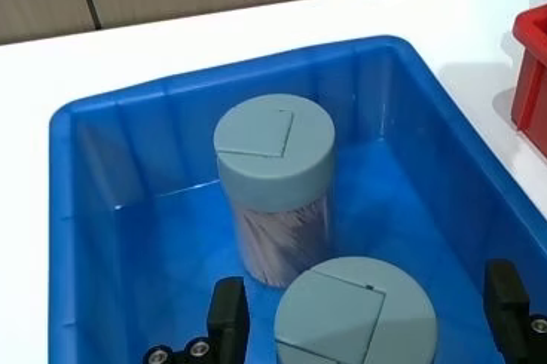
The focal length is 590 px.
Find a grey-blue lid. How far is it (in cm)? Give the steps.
Position in the image: (274, 141)
Opposite edges: (216, 153), (333, 153)
Size in pixels = 333 − 216 = 117 px
True size ≈ 4.5 cm
Depth = focal length × true size ÷ size in pixels = 590 × 4.5 ÷ 117 = 22.7 cm
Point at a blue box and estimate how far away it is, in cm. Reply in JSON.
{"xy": [141, 245], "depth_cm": 28.7}
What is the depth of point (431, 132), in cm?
28.2
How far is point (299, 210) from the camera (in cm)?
23.3
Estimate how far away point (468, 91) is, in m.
0.40
